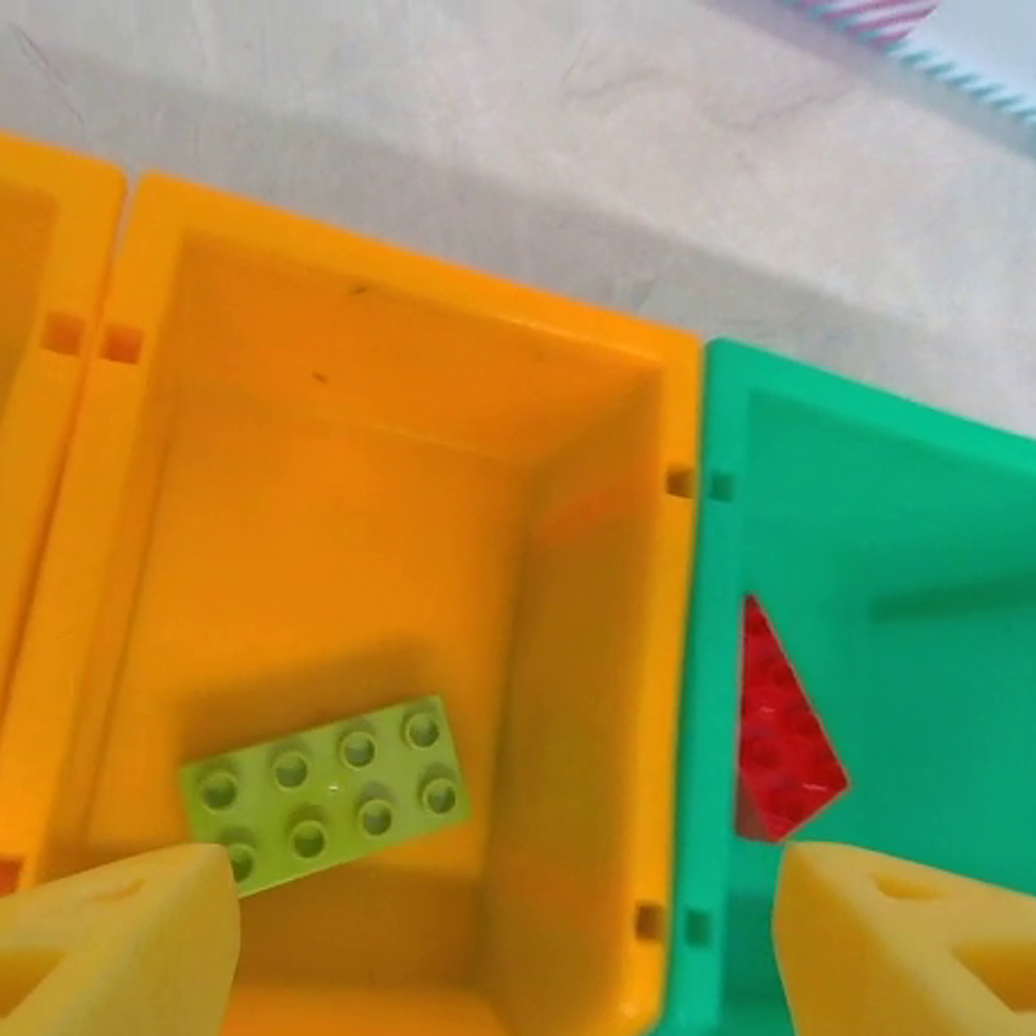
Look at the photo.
Q1. Work out how far the lime green lego is from the camera's viewpoint.
A1. About 207 millimeters from the camera.

Q2. Tell me the actual length of the lime green lego.
A2. Probably 63 millimeters.

Q3. Jaw opening for the lime green lego?
A3. About 31 millimeters.

